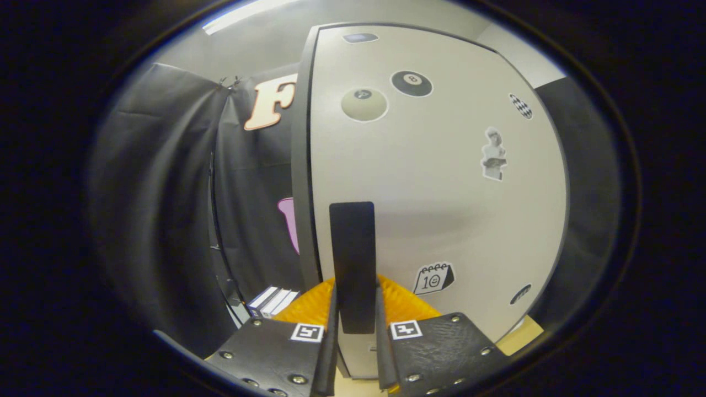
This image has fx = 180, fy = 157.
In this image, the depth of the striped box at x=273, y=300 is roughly 424 millimetres.
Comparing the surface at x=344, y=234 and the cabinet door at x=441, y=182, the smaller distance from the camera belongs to the surface at x=344, y=234.
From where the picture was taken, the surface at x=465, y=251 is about 152 millimetres away.
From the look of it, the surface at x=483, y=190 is 145 millimetres from the camera.
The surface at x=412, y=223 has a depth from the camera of 149 millimetres.
